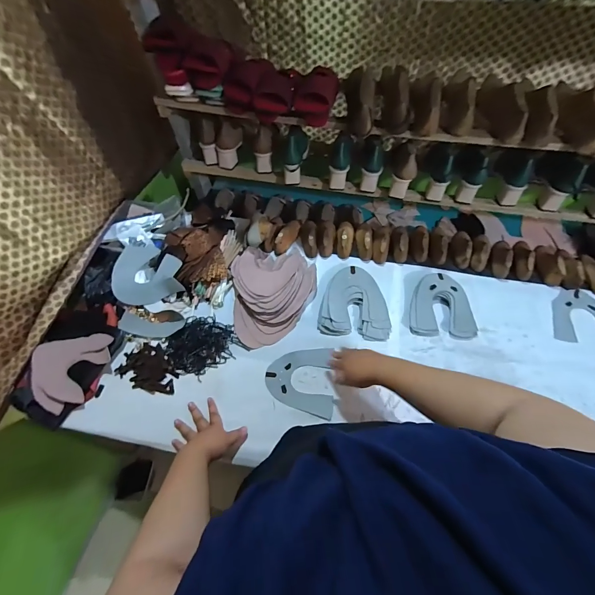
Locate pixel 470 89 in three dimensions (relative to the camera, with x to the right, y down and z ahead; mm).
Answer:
(387, -467, 712)

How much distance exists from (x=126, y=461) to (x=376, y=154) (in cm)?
146.3

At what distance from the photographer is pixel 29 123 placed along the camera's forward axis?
683 millimetres

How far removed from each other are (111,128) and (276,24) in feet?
1.96

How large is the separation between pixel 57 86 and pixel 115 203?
30.2cm

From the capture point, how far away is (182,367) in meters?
0.76

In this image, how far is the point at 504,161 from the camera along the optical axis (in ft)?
2.83

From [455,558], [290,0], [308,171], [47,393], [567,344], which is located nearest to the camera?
[455,558]

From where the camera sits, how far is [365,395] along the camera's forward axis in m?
0.74

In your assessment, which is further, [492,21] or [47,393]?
[492,21]

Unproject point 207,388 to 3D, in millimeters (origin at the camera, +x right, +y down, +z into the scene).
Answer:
(-210, 213, 740)

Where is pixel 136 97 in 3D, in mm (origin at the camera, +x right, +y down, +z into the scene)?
(-515, -639, 1014)

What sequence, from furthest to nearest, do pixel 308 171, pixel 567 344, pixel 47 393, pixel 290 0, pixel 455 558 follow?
1. pixel 308 171
2. pixel 290 0
3. pixel 567 344
4. pixel 47 393
5. pixel 455 558

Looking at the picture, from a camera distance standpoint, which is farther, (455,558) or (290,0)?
(290,0)

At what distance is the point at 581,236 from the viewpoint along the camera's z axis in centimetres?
113.0

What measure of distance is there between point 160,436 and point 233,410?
0.16 meters

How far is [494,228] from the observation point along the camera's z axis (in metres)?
1.16

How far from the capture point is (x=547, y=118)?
2.227 ft

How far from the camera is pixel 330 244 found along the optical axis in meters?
0.93

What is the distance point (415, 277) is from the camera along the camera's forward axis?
851mm

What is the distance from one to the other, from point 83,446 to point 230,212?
3.368ft

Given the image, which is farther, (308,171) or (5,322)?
(308,171)

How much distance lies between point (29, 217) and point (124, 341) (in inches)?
13.63
